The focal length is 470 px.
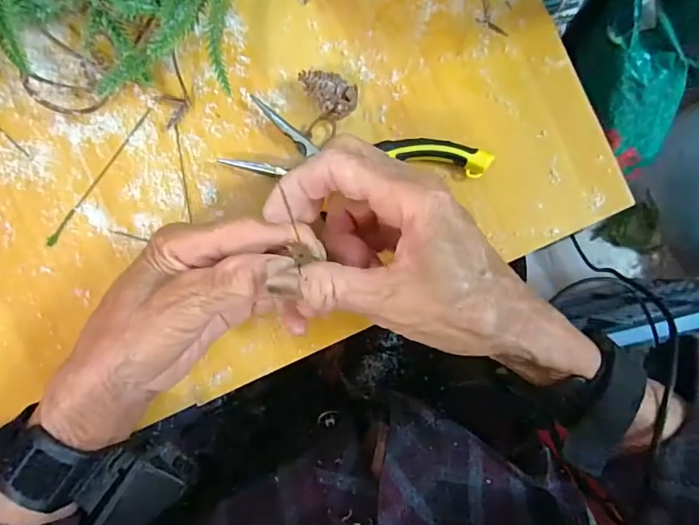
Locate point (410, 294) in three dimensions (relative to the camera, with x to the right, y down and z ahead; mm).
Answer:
(26, 13, 197)

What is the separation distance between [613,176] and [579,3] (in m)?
0.323

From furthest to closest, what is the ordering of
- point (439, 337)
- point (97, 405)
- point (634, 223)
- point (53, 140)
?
point (634, 223) > point (53, 140) > point (97, 405) > point (439, 337)

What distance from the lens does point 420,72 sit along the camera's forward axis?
11.38 inches

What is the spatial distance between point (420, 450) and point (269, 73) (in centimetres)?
24.6

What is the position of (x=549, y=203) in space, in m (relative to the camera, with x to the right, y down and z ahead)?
(0.124, -0.036, 0.292)

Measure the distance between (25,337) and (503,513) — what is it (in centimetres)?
29.4

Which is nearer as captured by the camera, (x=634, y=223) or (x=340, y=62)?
(x=340, y=62)

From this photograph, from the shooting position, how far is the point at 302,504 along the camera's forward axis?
0.942 feet

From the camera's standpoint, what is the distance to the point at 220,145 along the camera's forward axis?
0.937 feet

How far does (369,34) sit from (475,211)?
0.415 feet

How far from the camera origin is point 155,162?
28.3 centimetres

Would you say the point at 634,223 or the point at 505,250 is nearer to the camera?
the point at 505,250

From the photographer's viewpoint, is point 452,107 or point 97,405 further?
point 452,107

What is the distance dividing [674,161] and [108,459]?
950 millimetres

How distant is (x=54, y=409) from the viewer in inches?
8.76

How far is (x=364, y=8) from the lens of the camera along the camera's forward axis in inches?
11.40

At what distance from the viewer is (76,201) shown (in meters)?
0.281

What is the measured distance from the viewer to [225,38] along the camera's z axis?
284mm

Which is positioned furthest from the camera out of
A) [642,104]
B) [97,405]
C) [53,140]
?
[642,104]

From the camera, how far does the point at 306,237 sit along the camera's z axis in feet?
0.749

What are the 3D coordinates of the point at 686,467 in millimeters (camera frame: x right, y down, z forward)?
(169, 103, 236)

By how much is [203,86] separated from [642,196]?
778 millimetres
